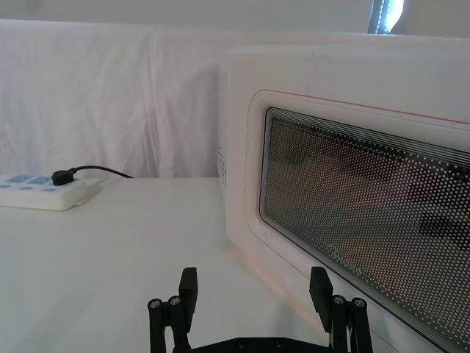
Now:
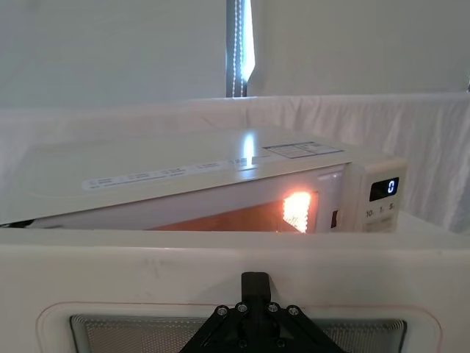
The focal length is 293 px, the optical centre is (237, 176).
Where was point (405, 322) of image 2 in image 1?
out of view
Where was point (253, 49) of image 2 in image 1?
out of view
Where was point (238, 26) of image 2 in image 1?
out of view
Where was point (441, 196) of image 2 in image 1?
out of view
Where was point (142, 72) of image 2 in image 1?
[294, 15]
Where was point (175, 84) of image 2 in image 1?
[321, 28]
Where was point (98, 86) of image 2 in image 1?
[257, 25]
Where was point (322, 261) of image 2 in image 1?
out of view
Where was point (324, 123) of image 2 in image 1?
out of view
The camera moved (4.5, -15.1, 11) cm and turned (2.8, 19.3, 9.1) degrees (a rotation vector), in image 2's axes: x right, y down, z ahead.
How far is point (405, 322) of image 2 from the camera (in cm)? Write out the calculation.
Same point in image 1: out of view, so can't triangulate
Depth by eye ≈ 17.9 cm
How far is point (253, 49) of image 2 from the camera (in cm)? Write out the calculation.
Same point in image 1: out of view, so can't triangulate
Depth by eye ≈ 81.9 cm
